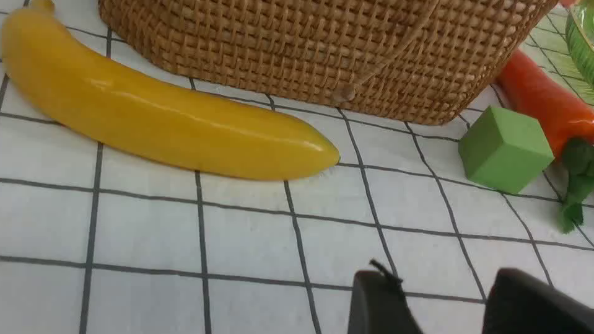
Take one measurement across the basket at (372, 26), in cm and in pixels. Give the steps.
Physical size ≈ 23.8 cm
Edges: (114, 31), (528, 31)
Size in the image = 528 - 114 = 414 px
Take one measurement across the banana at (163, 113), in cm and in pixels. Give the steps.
Physical size ≈ 15.8 cm
Edges: (0, 35), (297, 178)
Size in the image = √((297 - 0)² + (178 - 35)²) = 330 px
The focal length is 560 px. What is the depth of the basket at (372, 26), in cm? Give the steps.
Distance from the camera = focal length × physical size / size in the image = 560 × 23.8 / 414 = 32.2 cm
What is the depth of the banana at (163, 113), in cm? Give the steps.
Distance from the camera = focal length × physical size / size in the image = 560 × 15.8 / 330 = 26.8 cm
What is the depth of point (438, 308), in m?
0.26
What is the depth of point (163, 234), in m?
0.24
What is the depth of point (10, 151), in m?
0.25
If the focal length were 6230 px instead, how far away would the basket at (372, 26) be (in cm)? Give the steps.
Distance from the camera = focal length × physical size / size in the image = 6230 × 23.8 / 414 = 358.1 cm
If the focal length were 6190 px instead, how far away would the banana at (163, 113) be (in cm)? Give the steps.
Distance from the camera = focal length × physical size / size in the image = 6190 × 15.8 / 330 = 296.4 cm
